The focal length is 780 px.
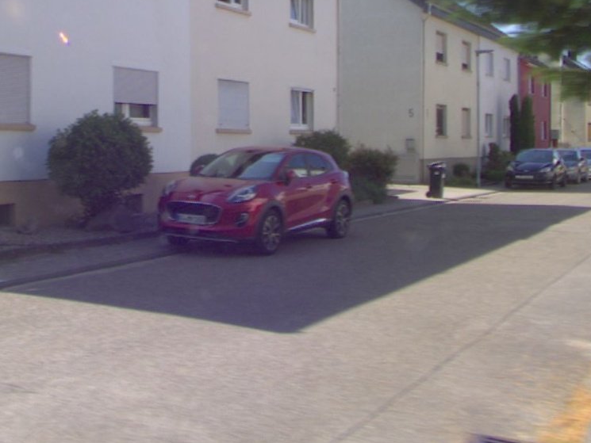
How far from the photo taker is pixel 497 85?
135 feet

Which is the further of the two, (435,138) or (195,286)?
(435,138)

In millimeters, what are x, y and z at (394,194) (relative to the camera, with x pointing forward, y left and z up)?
(26199, -3066, 873)

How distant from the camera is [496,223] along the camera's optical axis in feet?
56.2

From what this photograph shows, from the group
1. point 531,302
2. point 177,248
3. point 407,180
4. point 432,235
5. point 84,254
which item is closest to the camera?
point 531,302

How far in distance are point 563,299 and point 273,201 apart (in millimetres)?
4062

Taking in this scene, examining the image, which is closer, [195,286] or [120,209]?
[195,286]

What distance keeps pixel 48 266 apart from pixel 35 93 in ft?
12.9

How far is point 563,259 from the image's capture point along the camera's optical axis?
40.3 ft

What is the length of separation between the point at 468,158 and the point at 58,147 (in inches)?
1075

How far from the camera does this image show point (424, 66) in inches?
1215

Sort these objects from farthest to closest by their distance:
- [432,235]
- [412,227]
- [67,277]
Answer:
[412,227] → [432,235] → [67,277]

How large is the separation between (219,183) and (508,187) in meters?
22.0

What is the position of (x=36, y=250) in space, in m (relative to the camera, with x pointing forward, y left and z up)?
(10.34, 3.55, -0.40)

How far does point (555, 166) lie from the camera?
31.5 meters

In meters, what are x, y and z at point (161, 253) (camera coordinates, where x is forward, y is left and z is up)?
(11.60, 2.01, -0.46)

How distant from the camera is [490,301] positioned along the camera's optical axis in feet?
28.8

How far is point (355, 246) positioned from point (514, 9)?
8.94 m

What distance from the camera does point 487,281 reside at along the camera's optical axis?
10060 mm

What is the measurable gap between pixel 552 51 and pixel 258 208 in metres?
7.04

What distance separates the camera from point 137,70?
15.1 m

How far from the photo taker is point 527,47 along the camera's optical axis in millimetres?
4454

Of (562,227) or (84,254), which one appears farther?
(562,227)
